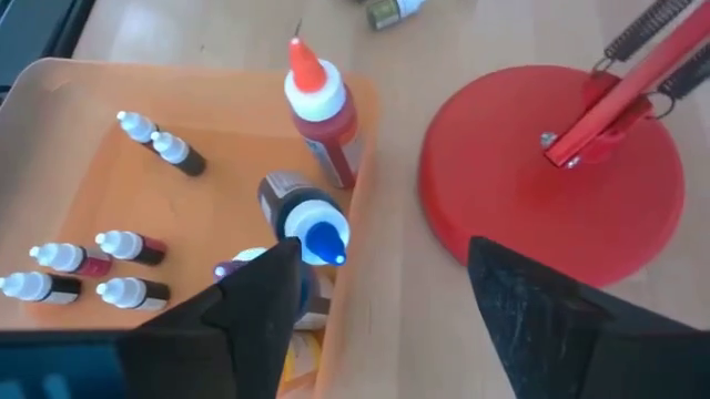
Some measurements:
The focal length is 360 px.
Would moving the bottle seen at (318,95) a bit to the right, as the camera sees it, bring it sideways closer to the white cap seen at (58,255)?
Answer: no
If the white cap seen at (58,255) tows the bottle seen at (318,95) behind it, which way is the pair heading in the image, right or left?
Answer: left
